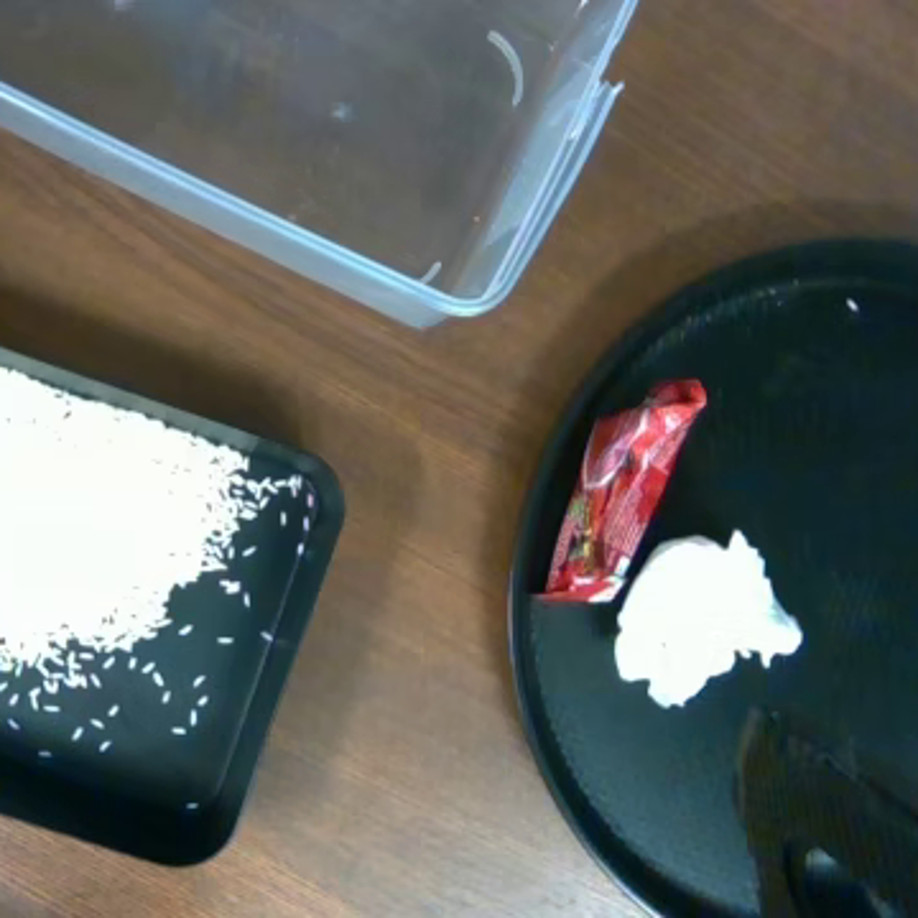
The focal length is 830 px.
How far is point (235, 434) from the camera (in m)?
0.366
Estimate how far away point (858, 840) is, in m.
0.073
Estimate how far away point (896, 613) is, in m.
0.417
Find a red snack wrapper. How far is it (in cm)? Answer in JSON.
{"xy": [636, 437], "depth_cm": 36.9}
